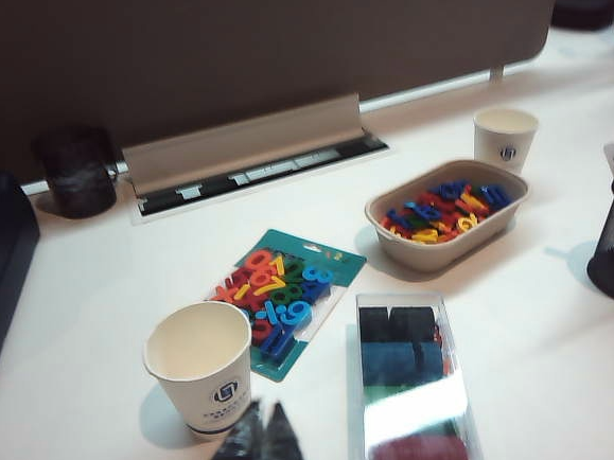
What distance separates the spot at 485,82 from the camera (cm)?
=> 91.2cm
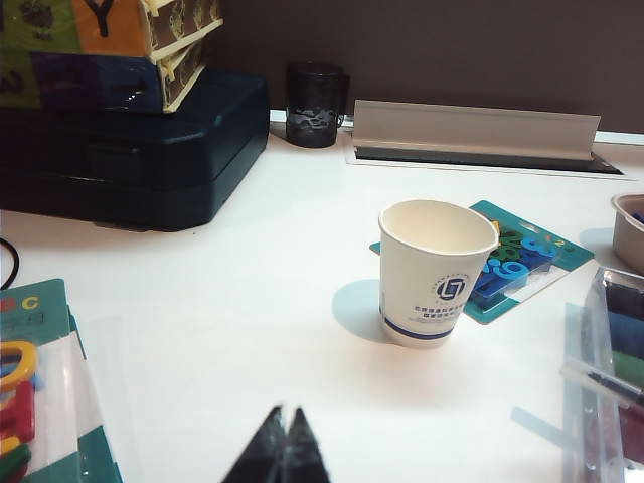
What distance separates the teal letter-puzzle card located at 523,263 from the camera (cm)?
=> 40.1cm
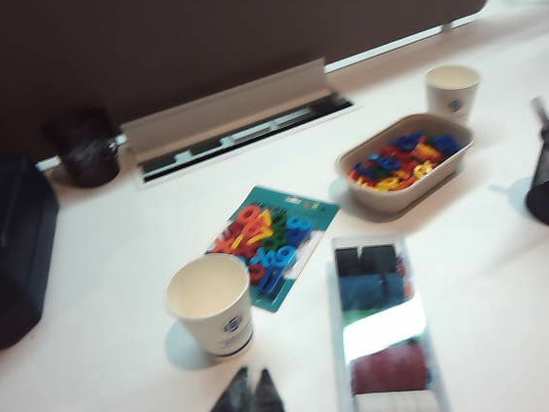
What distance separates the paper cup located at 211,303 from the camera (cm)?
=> 44.8cm
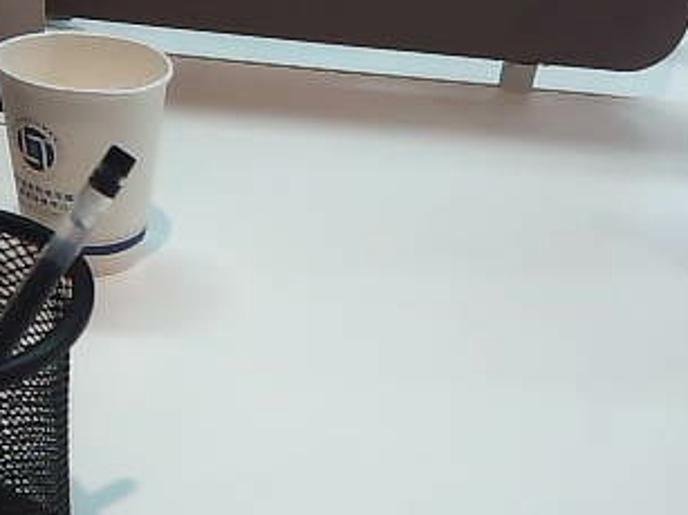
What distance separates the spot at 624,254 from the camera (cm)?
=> 52.3cm
